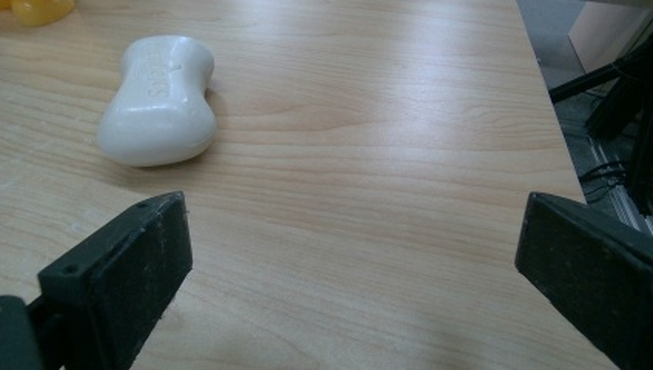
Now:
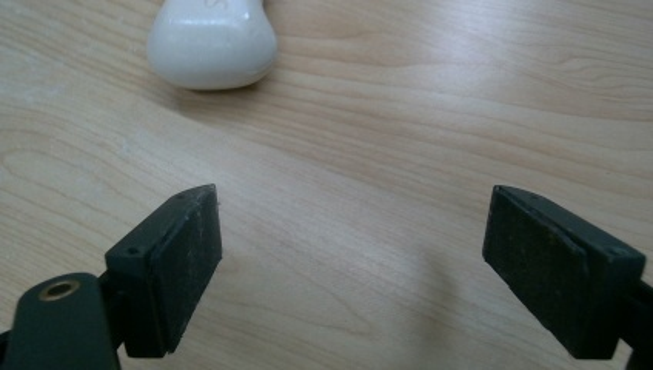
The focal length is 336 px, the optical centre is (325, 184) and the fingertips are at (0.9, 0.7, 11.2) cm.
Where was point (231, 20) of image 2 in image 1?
[171, 104]
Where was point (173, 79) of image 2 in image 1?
[121, 158]
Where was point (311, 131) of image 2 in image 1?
[252, 191]
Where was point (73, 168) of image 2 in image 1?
[18, 251]
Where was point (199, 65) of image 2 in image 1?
[143, 143]
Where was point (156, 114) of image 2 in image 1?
[106, 193]
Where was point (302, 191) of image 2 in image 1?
[245, 244]
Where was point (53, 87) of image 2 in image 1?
[7, 180]
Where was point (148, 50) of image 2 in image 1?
[98, 137]
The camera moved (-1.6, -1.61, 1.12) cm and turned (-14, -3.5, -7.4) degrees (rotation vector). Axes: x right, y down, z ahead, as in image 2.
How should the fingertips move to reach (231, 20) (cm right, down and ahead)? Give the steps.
In image 1: (171, 104)
Lens distortion: small
With the camera's turn undone = (171, 104) rotated by (14, 3.5, 7.4) degrees = (199, -7)
Disparity in x = 199 − 231 = -32 px
Pixels from centre = 199 − 325 = -126 px
Depth = (focal length × move right − pixels from centre × move ahead) / disparity = (336 × (-1.6) − (-126) × 1.12) / (-32) = (-537.6 − (-141.12)) / (-32) = -396.48 / (-32) = 12.4 cm
Right of the camera = (x − centre x) × depth / focal length = (231 − 325) × 12.4 / 336 = -3.5 cm
Down from the camera = (y − centre y) × depth / focal length = (20 − 184) × 12.4 / 336 = -6.1 cm
From the fingertips = (right, down, depth) − fingertips = (-3.5, -6.1, 12.4) − (0.9, 0.7, 11.2) = (-4.4, -6.8, 1.2) cm
Would the fingertips close on that exact spot? no
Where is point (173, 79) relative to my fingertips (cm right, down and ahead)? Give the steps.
In image 1: (121, 158)
Lens distortion: small
With the camera's turn undone = (121, 158) rotated by (14, 3.5, 7.4) degrees = (148, 49)
Disparity in y = 49 − 79 = -30 px
Pixels from centre = 49 − 184 = -135 px
Depth = (focal length × move down − pixels from centre × move ahead) / disparity = (336 × (-1.61) − (-135) × 1.12) / (-30) = (-540.96 − (-151.2)) / (-30) = -389.76 / (-30) = 13.0 cm
Right of the camera = (x − centre x) × depth / focal length = (173 − 325) × 13.0 / 336 = -5.9 cm
Down from the camera = (y − centre y) × depth / focal length = (79 − 184) × 13.0 / 336 = -4.1 cm
From the fingertips = (right, down, depth) − fingertips = (-5.9, -4.1, 13.0) − (0.9, 0.7, 11.2) = (-6.8, -4.8, 1.8) cm
Would the fingertips close on that exact spot? no
